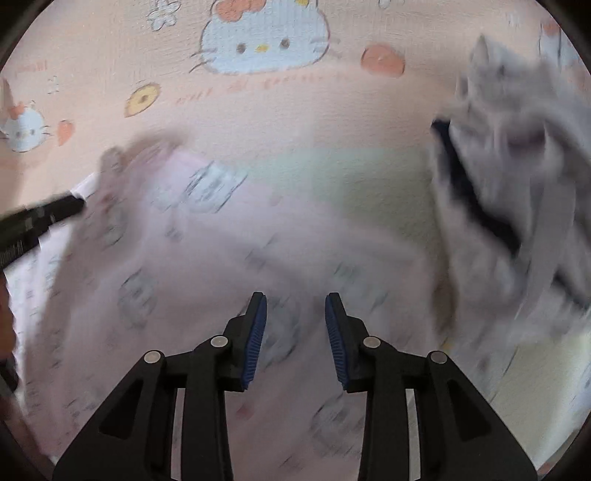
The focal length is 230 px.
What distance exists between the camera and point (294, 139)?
0.621 feet

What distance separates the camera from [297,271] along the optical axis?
14.6 cm

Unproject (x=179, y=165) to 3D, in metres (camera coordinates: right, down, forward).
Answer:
(-0.108, -0.077, 0.185)

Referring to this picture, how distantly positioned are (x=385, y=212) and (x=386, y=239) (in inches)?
0.91

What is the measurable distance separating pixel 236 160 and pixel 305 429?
0.687 ft

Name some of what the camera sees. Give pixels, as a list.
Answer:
- grey clothes (517,178)

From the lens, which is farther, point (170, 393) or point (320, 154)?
point (320, 154)

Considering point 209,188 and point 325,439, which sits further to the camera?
point 209,188

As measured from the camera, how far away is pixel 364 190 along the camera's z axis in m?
0.167

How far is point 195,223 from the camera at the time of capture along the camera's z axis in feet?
0.532

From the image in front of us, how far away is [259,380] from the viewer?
12.1 centimetres

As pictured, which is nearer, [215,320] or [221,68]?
[215,320]

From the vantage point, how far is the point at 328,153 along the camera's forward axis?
18.2 centimetres

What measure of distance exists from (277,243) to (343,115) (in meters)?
0.151

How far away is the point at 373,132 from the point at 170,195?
0.649 feet

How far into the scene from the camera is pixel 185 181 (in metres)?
0.178

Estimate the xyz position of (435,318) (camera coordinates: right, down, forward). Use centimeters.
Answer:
(9.7, 4.8, 12.8)

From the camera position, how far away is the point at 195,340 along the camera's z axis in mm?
128
